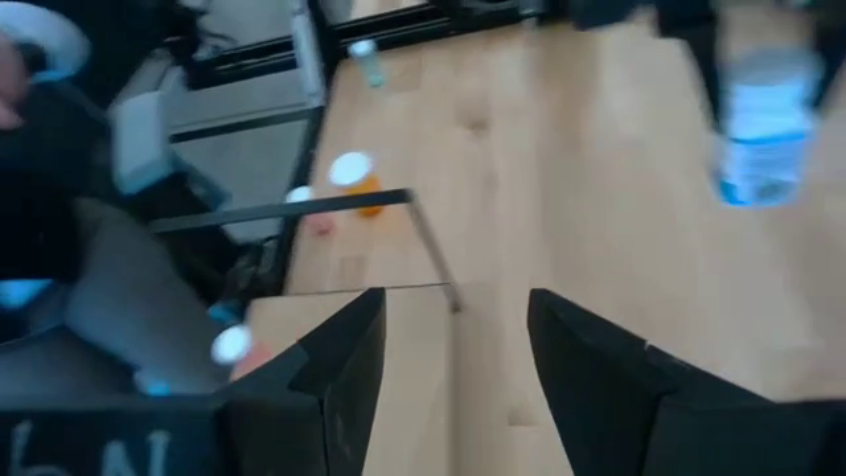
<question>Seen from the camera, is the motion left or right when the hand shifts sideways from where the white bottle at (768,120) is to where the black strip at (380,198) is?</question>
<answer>left</answer>
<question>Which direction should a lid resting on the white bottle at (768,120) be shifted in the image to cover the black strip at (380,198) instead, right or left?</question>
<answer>left</answer>
